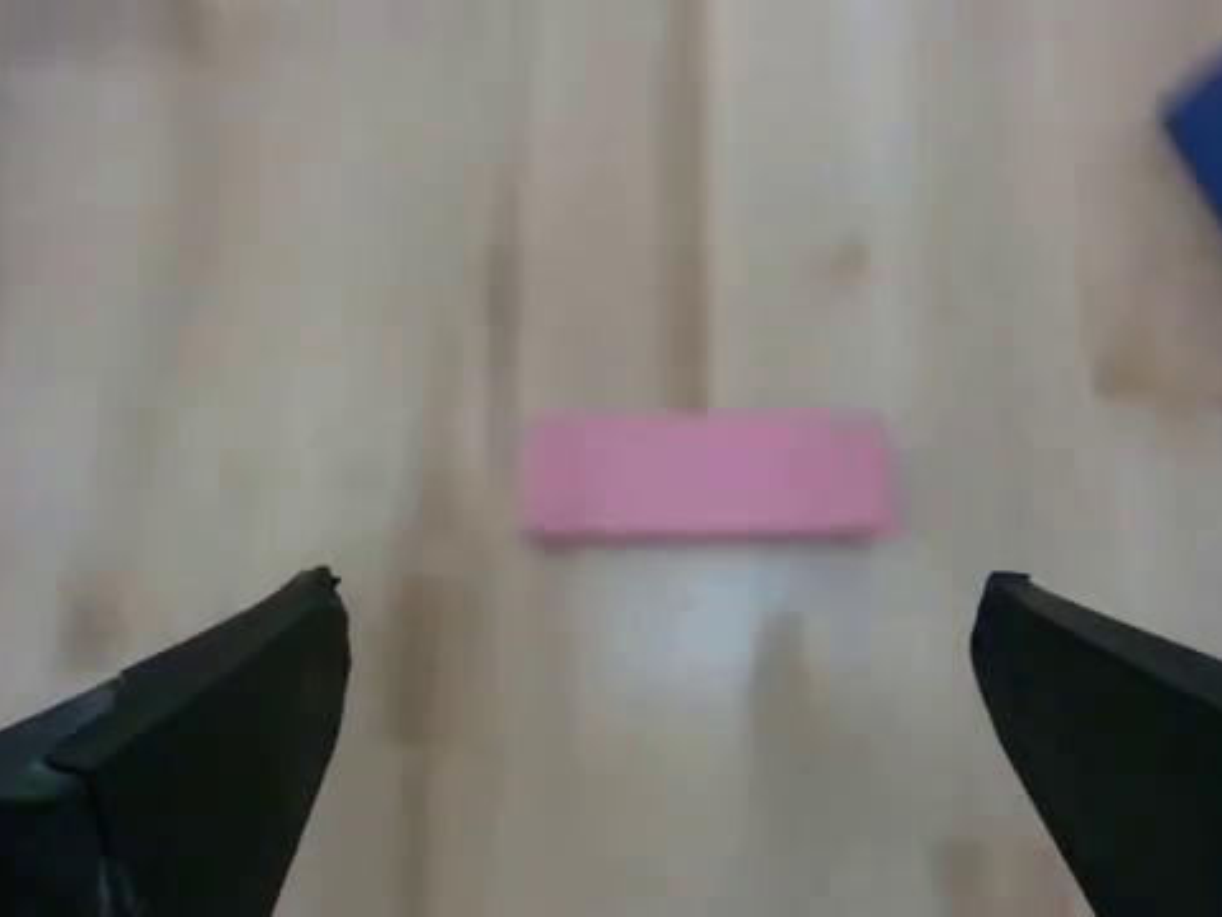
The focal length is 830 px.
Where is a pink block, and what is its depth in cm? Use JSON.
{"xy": [765, 472], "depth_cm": 16.3}
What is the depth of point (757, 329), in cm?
18.4
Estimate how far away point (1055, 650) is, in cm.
8.8
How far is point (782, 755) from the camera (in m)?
0.164
